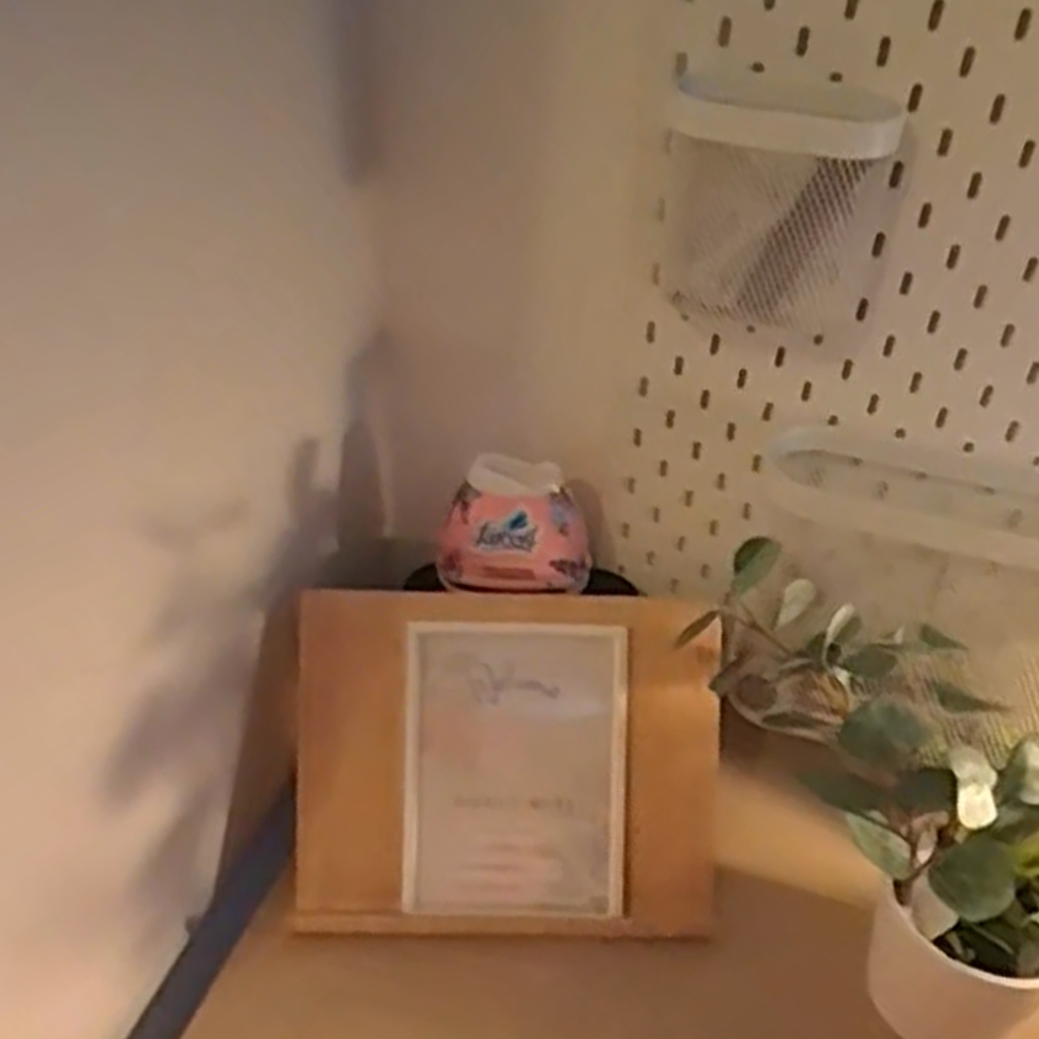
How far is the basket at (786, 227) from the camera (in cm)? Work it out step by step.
Edges: (789, 76), (789, 347)
Real size ≈ 14.3 cm
Apparent size = 347 - 76 = 271 px
Focal length ≈ 1110 px
Distance from the camera = focal length · real size / apparent size = 1110 · 14.3 / 271 = 58.6 cm
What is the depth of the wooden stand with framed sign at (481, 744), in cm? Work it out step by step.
Edges: (298, 762), (717, 762)
Real size ≈ 26.1 cm
Apparent size = 717 - 298 = 419 px
Distance from the camera = focal length · real size / apparent size = 1110 · 26.1 / 419 = 69.1 cm
